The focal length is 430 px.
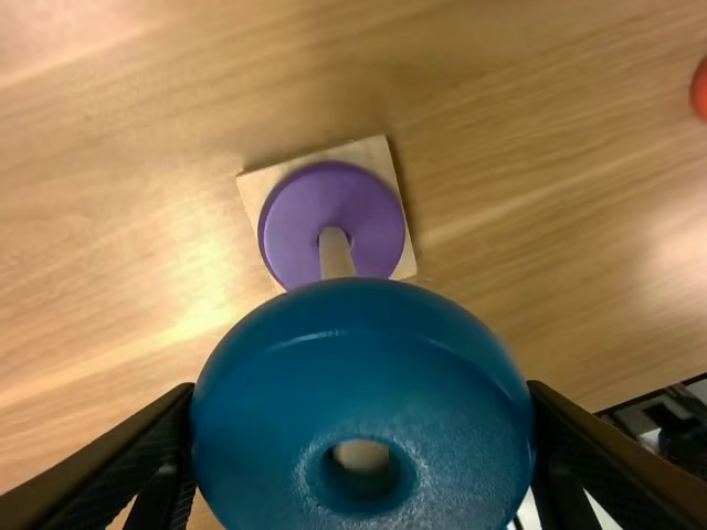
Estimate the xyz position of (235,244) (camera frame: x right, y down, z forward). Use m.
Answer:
(-0.073, -0.011, 0.260)

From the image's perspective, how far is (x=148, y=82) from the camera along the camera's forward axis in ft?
0.743

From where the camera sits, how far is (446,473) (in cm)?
7.5

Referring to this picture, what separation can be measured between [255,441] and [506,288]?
0.812 feet

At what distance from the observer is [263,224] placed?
219 mm

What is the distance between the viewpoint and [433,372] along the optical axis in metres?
0.070

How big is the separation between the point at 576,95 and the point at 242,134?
0.196m

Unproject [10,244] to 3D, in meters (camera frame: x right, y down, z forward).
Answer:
(-0.199, -0.011, 0.245)

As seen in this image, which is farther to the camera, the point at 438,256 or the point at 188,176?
the point at 438,256

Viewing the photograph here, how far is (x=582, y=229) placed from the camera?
11.13 inches

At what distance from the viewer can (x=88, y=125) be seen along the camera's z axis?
0.754 ft

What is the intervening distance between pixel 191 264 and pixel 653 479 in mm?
250

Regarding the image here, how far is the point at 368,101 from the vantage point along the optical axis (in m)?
0.242

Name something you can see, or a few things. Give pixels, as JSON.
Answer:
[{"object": "dark blue ring", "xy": [360, 363]}, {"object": "purple ring", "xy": [298, 210]}, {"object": "peg", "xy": [335, 253]}]

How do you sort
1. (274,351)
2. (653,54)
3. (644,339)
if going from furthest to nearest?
(644,339), (653,54), (274,351)

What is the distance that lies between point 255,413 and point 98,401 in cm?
27.1

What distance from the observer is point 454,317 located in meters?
0.077

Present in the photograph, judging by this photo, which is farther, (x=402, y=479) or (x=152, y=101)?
(x=152, y=101)
